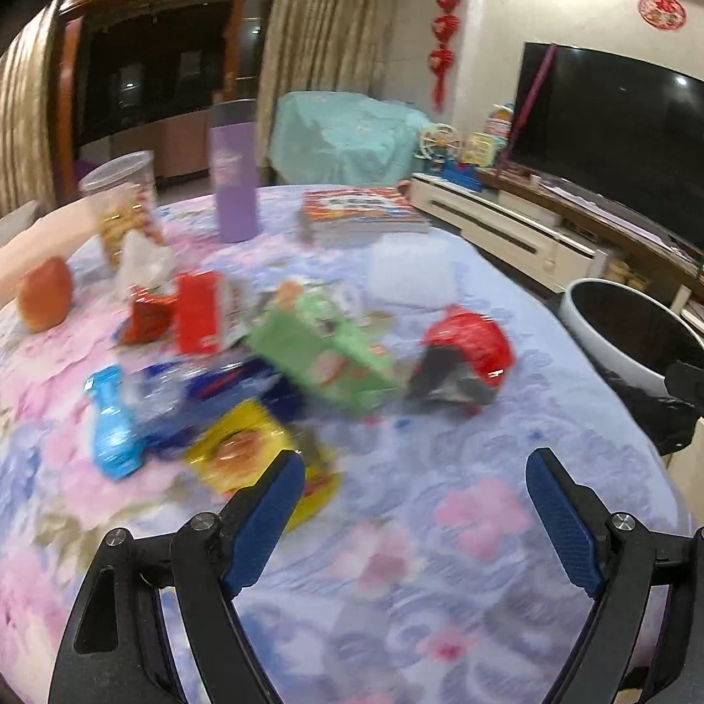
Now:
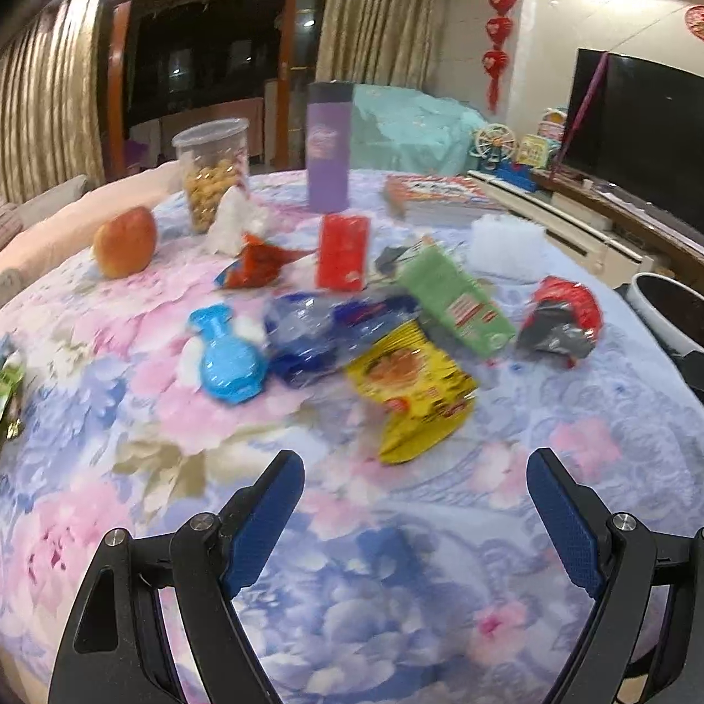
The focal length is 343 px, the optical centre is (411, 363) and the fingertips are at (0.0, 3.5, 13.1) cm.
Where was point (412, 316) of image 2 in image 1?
[268, 382]
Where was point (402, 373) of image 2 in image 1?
[243, 458]
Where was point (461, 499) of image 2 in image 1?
[321, 587]
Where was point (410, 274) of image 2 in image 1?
[258, 336]
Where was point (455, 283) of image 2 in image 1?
[311, 342]
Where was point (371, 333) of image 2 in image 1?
[221, 409]
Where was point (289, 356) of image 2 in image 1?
[150, 435]
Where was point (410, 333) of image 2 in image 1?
[248, 413]
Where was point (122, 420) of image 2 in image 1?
[38, 491]
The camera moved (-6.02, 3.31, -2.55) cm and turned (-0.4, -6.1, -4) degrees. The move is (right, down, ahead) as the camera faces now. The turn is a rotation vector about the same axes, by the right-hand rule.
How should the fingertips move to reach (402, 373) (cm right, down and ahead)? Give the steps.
In image 1: (243, 458)
Lens distortion: too large to triangulate
Depth ≈ 17.1 cm
Right of the camera = (x − centre x) × depth ÷ focal length = (402 − 411) × 17.1 ÷ 343 = -0.4 cm
Down from the camera = (y − centre y) × depth ÷ focal length = (373 − 363) × 17.1 ÷ 343 = 0.5 cm
Offset = (right, down, depth) − fingertips = (-0.4, 0.5, 17.1) − (0.0, 3.5, 13.1) = (-0.4, -3.0, 4.0) cm
Between the fingers? no
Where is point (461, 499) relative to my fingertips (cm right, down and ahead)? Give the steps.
In image 1: (321, 587)
Lens distortion: too large to triangulate
Depth ≈ 16.0 cm
Right of the camera ≈ 2.5 cm
Down from the camera ≈ 6.8 cm
Offset = (right, down, depth) − fingertips = (2.5, 6.8, 16.0) − (0.0, 3.5, 13.1) = (2.5, 3.3, 2.9) cm
Between the fingers? no
